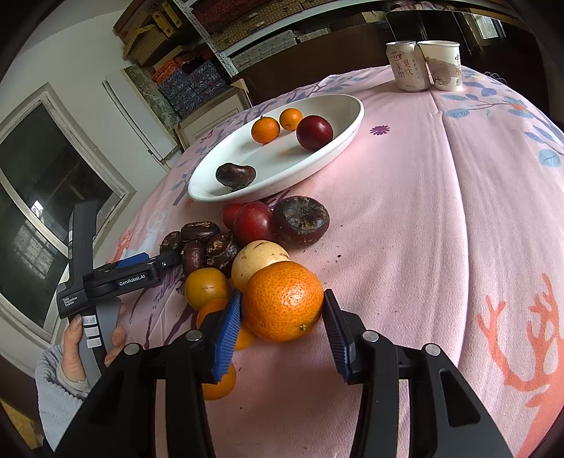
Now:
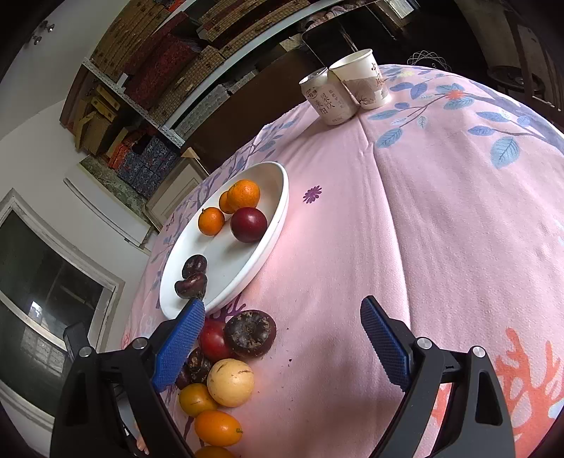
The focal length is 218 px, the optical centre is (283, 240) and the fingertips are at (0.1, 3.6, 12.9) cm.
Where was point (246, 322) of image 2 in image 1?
[302, 205]
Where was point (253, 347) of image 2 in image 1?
[306, 230]
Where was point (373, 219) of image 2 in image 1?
[438, 159]
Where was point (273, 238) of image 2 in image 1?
[337, 149]
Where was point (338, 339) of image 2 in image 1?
[398, 242]
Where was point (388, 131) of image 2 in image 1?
[457, 108]
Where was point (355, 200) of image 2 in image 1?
[422, 143]
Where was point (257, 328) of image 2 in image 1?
[313, 213]
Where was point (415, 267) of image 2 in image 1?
[473, 202]
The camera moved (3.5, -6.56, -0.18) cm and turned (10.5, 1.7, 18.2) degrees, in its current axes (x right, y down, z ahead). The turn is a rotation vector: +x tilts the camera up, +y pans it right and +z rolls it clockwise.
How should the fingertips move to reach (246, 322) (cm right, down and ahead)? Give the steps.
Same point in image 1: (302, 205)
Lens distortion: too large to triangulate
Estimated depth: about 16.6 cm
Right of the camera: about -3.0 cm
Down from the camera: about 6.7 cm
Offset = (right, down, depth) - fingertips = (-3.0, 6.7, 16.6) - (0.1, 3.6, 12.9) = (-3.1, 3.1, 3.7) cm
Between the fingers? no
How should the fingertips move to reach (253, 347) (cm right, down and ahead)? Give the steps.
Same point in image 1: (306, 230)
Lens distortion: too large to triangulate
Estimated depth: about 15.1 cm
Right of the camera: about -2.3 cm
Down from the camera: about 8.2 cm
Offset = (right, down, depth) - fingertips = (-2.3, 8.2, 15.1) - (0.1, 3.6, 12.9) = (-2.4, 4.6, 2.2) cm
Between the fingers? no
